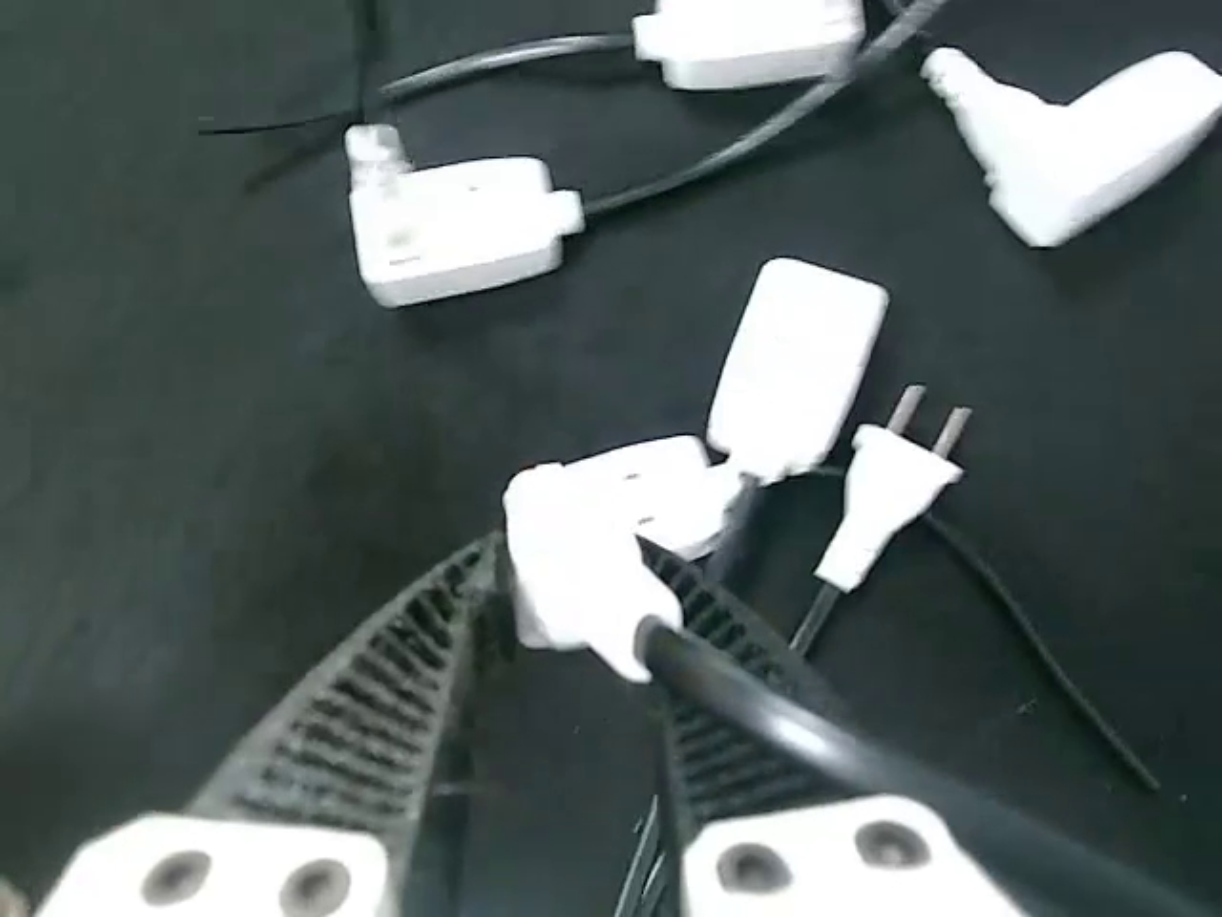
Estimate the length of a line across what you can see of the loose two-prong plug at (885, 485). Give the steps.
Actual span ~ 2.0 cm
Edge pixels: (856, 457), (917, 515)
Span in pixels = sqrt((917 - 856)**2 + (515 - 457)**2) = 84 px
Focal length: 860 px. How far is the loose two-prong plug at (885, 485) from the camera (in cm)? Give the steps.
Distance from the camera = focal length * actual span / span in pixels = 860 * 2.0 / 84 = 20.5 cm
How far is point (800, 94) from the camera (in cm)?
24.0
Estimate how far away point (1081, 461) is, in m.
0.221
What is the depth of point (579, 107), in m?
0.239
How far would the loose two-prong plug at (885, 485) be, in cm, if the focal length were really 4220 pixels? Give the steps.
Distance from the camera = focal length * actual span / span in pixels = 4220 * 2.0 / 84 = 100.5 cm
